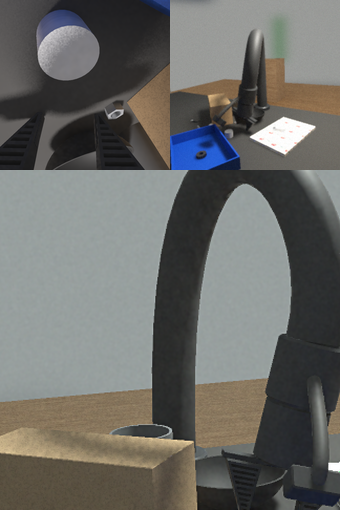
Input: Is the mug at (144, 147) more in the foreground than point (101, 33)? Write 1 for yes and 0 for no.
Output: 0
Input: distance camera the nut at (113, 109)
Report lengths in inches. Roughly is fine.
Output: 6 inches.
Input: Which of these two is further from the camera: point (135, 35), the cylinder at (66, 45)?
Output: Point (135, 35).
